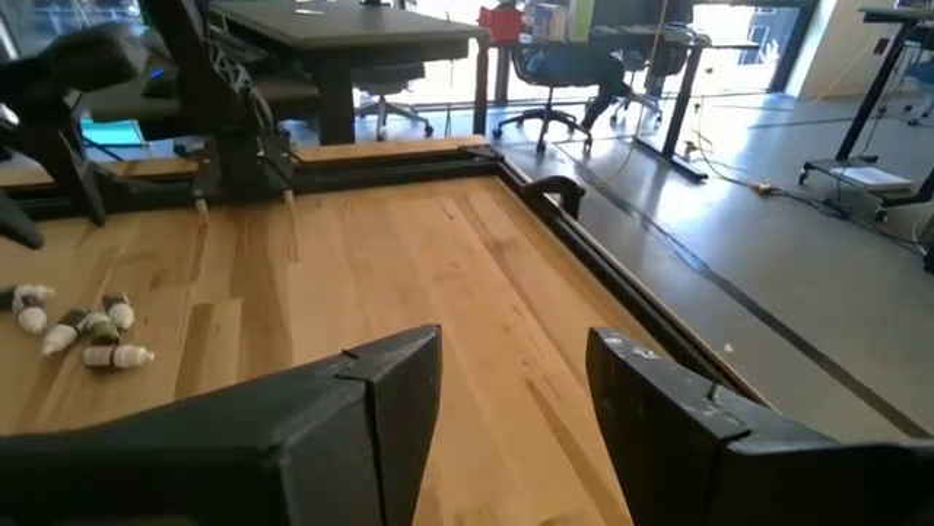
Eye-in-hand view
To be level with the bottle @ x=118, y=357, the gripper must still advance 0.226 metres.
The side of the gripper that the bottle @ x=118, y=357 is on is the left.
